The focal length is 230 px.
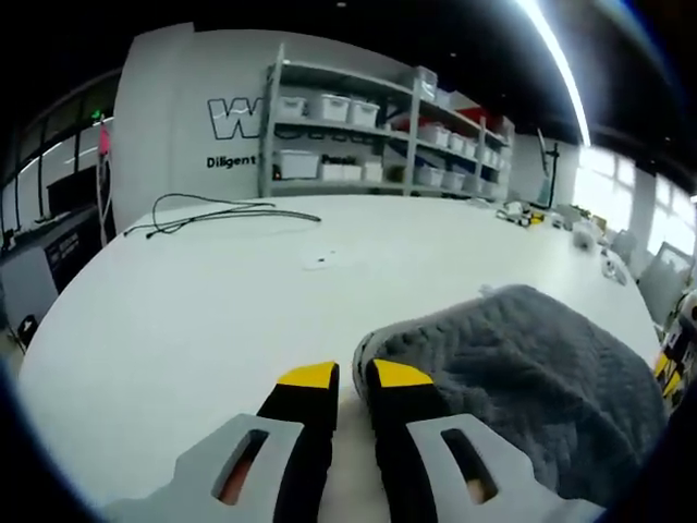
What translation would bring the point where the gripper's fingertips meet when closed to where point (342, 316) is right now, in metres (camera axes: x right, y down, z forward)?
(-0.007, 0.005, 0.100)

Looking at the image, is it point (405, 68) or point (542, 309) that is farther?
point (405, 68)

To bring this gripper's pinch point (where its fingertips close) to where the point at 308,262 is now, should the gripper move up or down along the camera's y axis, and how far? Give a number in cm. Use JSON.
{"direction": "up", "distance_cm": 4.8}

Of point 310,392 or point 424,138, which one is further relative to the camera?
point 424,138

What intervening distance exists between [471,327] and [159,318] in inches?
12.17

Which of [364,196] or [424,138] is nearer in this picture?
[364,196]

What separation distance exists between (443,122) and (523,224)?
3.159 metres

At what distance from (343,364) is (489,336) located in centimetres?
12.8

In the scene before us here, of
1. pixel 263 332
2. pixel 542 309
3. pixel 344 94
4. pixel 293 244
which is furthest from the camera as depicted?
pixel 344 94

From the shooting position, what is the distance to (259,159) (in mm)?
2396

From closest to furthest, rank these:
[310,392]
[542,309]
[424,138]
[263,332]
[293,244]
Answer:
1. [310,392]
2. [263,332]
3. [542,309]
4. [293,244]
5. [424,138]

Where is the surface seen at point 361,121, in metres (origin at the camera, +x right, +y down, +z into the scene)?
(0.089, -1.440, 2.083)

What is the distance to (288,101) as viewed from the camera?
5.957 feet

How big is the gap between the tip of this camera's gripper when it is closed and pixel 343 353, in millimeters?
60

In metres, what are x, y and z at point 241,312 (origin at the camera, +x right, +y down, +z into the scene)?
(-0.112, 0.052, 0.210)

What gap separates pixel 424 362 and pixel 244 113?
292.9 cm

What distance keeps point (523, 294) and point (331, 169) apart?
2.549 meters

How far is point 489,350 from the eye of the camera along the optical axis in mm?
151

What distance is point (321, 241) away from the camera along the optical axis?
41.7 cm

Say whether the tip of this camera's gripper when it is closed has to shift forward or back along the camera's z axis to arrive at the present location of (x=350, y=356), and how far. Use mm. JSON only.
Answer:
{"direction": "forward", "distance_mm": 51}

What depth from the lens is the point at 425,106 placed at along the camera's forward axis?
2.513 meters

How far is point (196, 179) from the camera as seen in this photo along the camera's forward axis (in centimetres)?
209.1

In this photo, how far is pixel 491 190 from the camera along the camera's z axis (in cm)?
409.5

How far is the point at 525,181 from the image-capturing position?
4.260 metres

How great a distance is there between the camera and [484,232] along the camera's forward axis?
61.5cm

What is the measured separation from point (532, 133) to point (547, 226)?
519.6 cm

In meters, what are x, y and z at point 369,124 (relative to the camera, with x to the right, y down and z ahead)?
(0.184, -1.439, 2.143)
